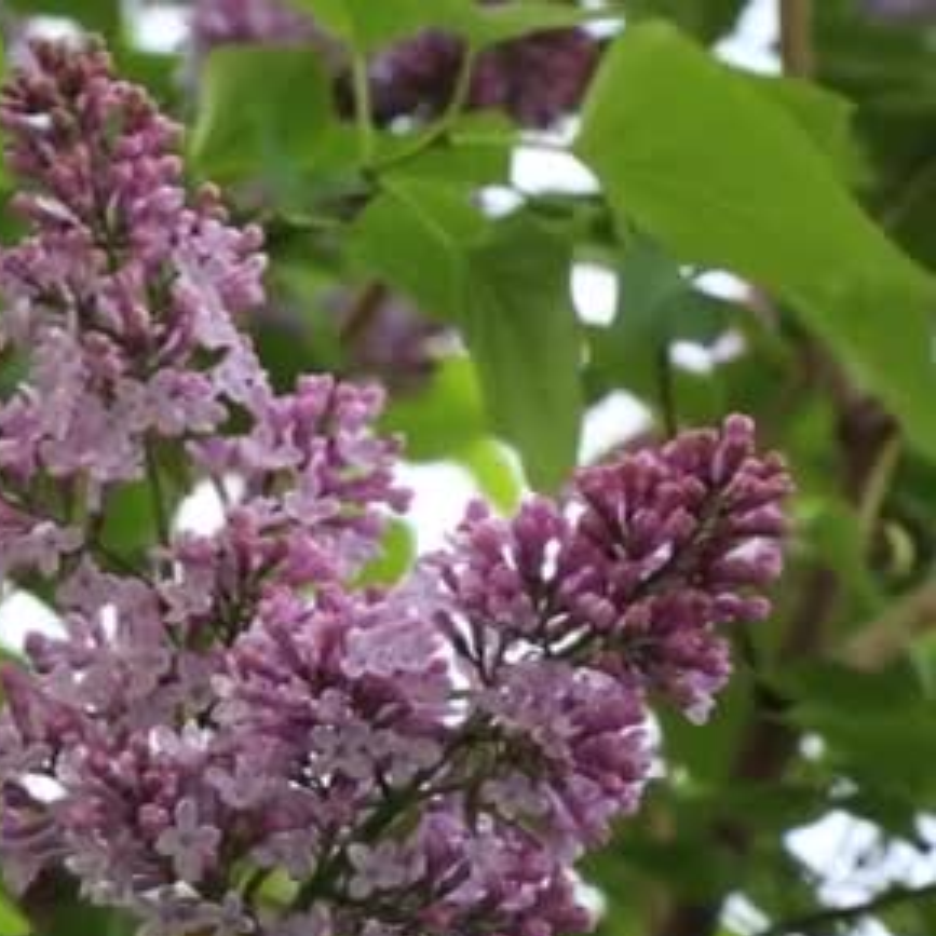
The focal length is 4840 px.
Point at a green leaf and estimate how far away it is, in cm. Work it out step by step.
Position in the image: (759, 208)
Opposite edges: (607, 59), (934, 380)
Apparent span = sqrt((934 - 607)**2 + (380 - 59)**2) = 458 px
Actual span ~ 7.2 cm
Depth = focal length * actual span / apparent span = 4840 * 7.2 / 458 = 76.1 cm
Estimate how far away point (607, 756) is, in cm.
66.9
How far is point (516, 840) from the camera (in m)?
0.68
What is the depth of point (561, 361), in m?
0.81
